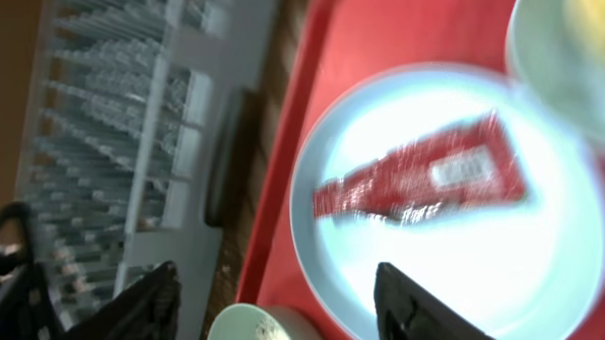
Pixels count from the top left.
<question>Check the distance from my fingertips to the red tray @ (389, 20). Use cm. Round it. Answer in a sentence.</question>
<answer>That's about 23 cm.</answer>
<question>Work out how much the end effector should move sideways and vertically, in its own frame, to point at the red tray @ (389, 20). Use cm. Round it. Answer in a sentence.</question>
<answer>You'd move 9 cm to the right and 6 cm up.</answer>
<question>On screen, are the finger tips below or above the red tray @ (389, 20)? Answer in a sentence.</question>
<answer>In the 2D image, the finger tips are below the red tray @ (389, 20).</answer>
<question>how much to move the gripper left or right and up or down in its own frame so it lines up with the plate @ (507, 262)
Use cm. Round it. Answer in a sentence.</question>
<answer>The in-plane displacement from the gripper axis to the plate @ (507, 262) amounts to 13 cm to the right and 6 cm down.</answer>
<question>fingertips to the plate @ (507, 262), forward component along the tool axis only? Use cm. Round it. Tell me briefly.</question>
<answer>7 cm along the approach axis.</answer>
